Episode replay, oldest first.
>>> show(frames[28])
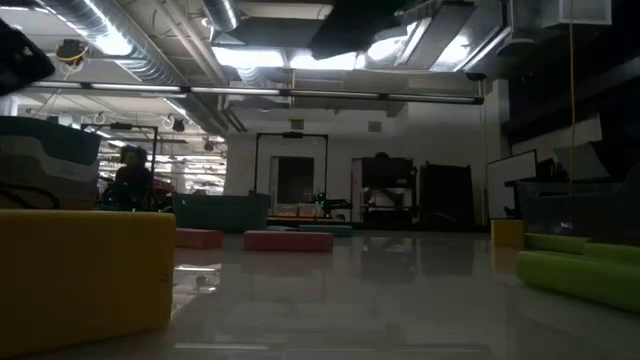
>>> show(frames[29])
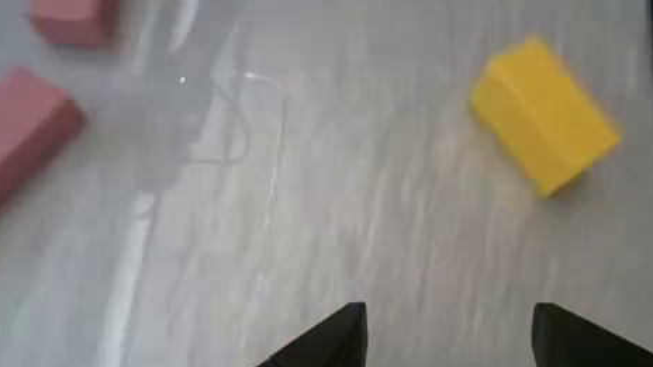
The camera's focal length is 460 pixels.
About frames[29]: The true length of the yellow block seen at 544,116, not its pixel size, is 2.4 in.
